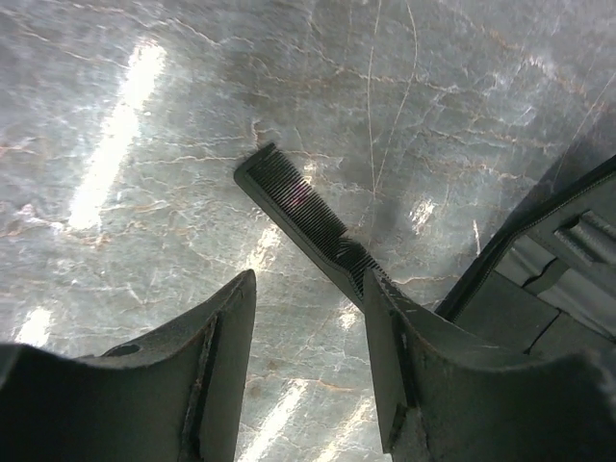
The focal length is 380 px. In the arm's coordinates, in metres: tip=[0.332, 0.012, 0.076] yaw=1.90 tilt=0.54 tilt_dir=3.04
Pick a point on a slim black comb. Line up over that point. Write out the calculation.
Slim black comb: pixel (306, 214)
Spot straight below the gripper: (282, 223)
Gap right in the picture ≈ 0.013 m
Gap up in the picture ≈ 0.004 m
Picture right, in the arm's axes = (cos(yaw), sin(yaw)) = (cos(1.90), sin(1.90)) = (-0.323, 0.946)
Picture up, in the arm's axes = (-sin(yaw), cos(yaw)) = (-0.946, -0.323)
Move = gap right × picture right + gap up × picture up = 0.013 × (-0.323, 0.946) + 0.004 × (-0.946, -0.323) = (-0.008, 0.011) m
Goal = tip + move = (0.332, 0.012) + (-0.008, 0.011) = (0.324, 0.023) m
Length of the move = √((-0.008)² + 0.011²) = 0.014 m
Lined up before moving (within 0.02 m)? 0.014 < 0.02, so yes
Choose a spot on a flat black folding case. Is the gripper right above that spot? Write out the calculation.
Flat black folding case: pixel (563, 259)
Spot straight below the gripper: (282, 223)
Gap right in the picture ≈ 0.197 m
Gap up in the picture ≈ -0.045 m
Picture right, in the arm's axes = (cos(yaw), sin(yaw)) = (cos(1.90), sin(1.90)) = (-0.323, 0.946)
Picture up, in the arm's axes = (-sin(yaw), cos(yaw)) = (-0.946, -0.323)
Move = gap right × picture right + gap up × picture up = 0.197 × (-0.323, 0.946) + (-0.045) × (-0.946, -0.323) = (-0.021, 0.201) m
Goal = tip + move = (0.332, 0.012) + (-0.021, 0.201) = (0.311, 0.213) m
Length of the move = √((-0.021)² + 0.201²) = 0.202 m
Lined up (within 0.02 m)? 0.202 ≥ 0.02, so no
